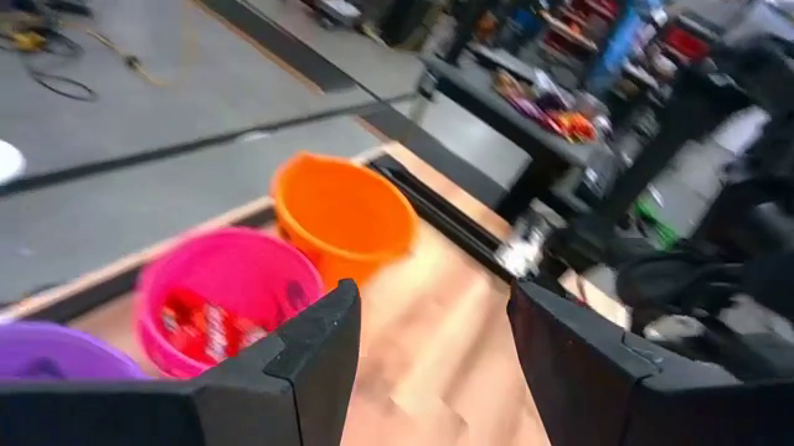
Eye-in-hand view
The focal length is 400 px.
The camera's distance to the round pink plastic bucket located at (236,265) comes out to 39.4 cm.
The left/right gap between the gripper fingers and the round pink plastic bucket located at (236,265) measures 17.3 cm to the left.
